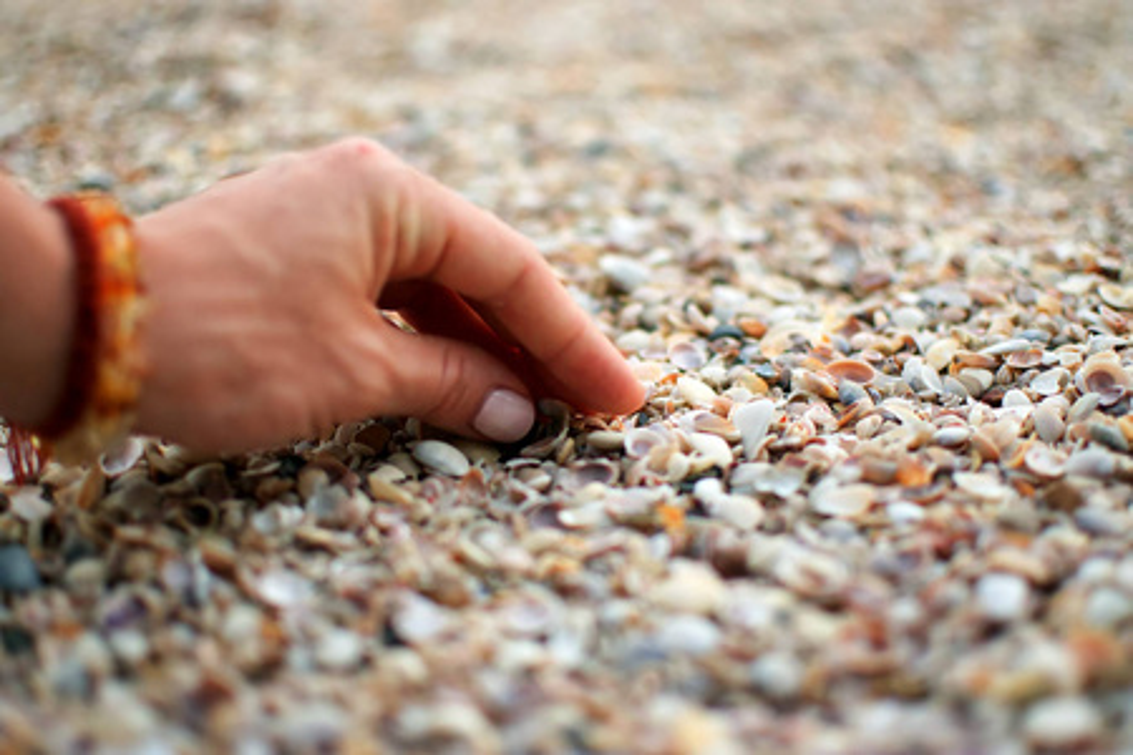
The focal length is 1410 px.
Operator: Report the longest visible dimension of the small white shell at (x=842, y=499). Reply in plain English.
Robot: Estimated 0.016 m.
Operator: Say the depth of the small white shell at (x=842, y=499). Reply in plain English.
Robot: 0.360 m.
